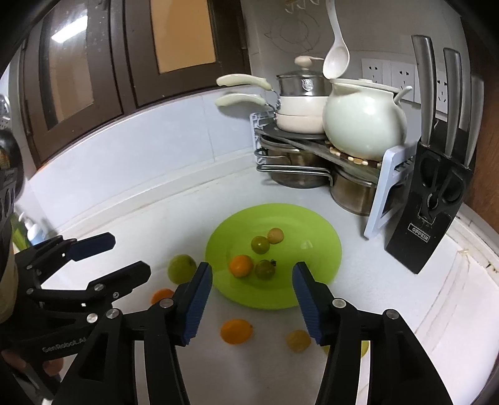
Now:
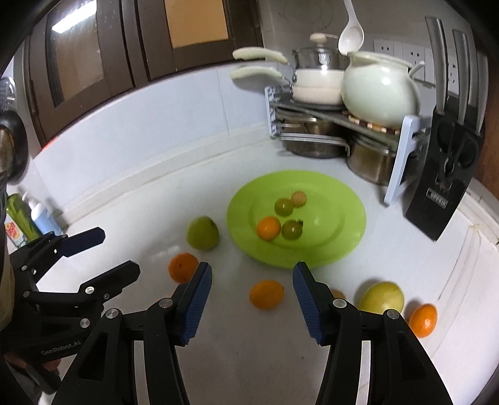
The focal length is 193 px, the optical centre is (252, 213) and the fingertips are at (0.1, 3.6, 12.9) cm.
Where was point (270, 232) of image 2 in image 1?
[242, 271]
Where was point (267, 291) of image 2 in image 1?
[236, 328]
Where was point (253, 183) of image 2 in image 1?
[235, 216]
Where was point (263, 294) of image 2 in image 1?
[233, 331]
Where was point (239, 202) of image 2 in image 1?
[220, 236]
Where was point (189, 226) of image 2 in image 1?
[169, 263]
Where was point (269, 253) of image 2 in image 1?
[242, 292]
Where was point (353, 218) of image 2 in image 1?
[330, 253]
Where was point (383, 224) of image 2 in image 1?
[363, 257]
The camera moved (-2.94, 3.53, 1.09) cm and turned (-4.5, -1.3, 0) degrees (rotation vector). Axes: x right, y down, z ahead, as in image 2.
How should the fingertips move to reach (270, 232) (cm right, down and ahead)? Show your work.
Same point in image 1: (242, 271)
Lens distortion: too large to triangulate
Depth by eye ≈ 25.2 cm
Right of the camera = (x − centre x) × depth / focal length = (270 − 252) × 25.2 / 193 = 2.4 cm
Down from the camera = (y − centre y) × depth / focal length = (232 − 213) × 25.2 / 193 = 2.5 cm
Offset = (right, down, depth) − fingertips = (2.4, 2.5, 25.2) − (0.1, 3.6, 12.9) = (2.3, -1.1, 12.3) cm
If I closed now, would that point be between the fingertips? no
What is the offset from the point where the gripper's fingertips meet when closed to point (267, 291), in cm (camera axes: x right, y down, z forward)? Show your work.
Same point in image 1: (236, 328)
Lens distortion: too large to triangulate
Depth by eye ≈ 18.9 cm
Right of the camera ≈ 1.6 cm
Down from the camera ≈ 8.1 cm
Offset = (right, down, depth) − fingertips = (1.6, 8.1, 18.9) − (0.1, 3.6, 12.9) = (1.5, 4.5, 6.0) cm
If I closed now, would that point be between the fingertips? no
